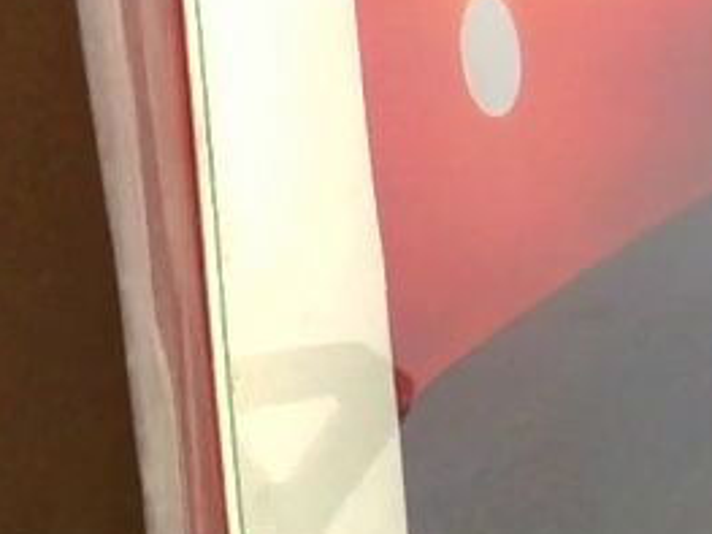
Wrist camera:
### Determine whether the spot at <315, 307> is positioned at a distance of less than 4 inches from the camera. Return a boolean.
false

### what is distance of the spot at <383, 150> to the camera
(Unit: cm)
20.6 centimetres

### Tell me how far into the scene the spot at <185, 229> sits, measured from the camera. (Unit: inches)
4.9 inches

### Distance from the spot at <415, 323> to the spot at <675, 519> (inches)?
4.7 inches

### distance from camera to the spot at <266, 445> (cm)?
14.5 centimetres

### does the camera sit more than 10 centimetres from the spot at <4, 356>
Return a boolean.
true

